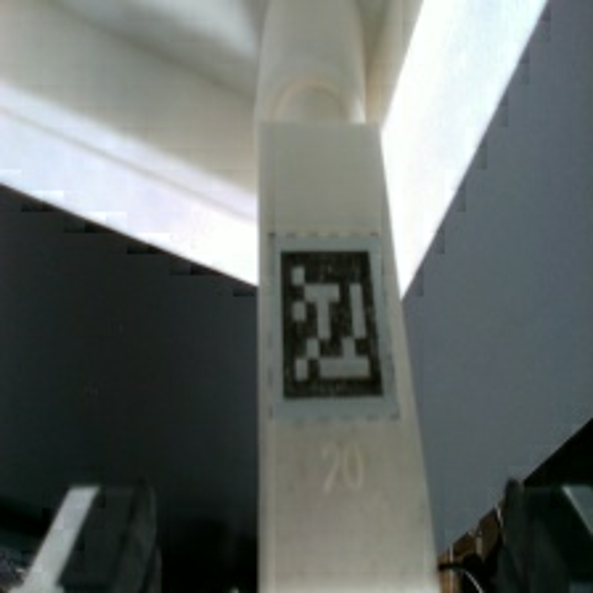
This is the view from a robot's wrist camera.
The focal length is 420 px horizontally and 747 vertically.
What is the depth value of pixel x=424, y=88, in cm? Just the number. -> 11.2
Does the camera see pixel x=268, y=86 from a shorter distance than pixel x=520, y=263? -> yes
What depth would a depth sensor at the camera report for pixel x=308, y=25, in cm? Just the number. -> 11.4
